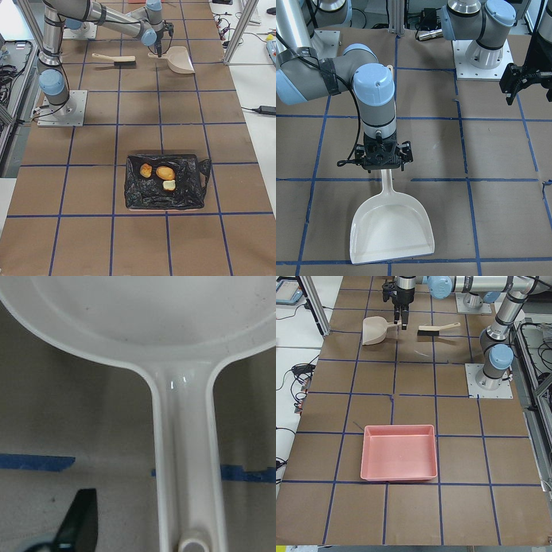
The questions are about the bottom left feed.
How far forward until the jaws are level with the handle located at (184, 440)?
Something like 15 mm.
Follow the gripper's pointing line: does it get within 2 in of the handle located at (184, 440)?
Yes.
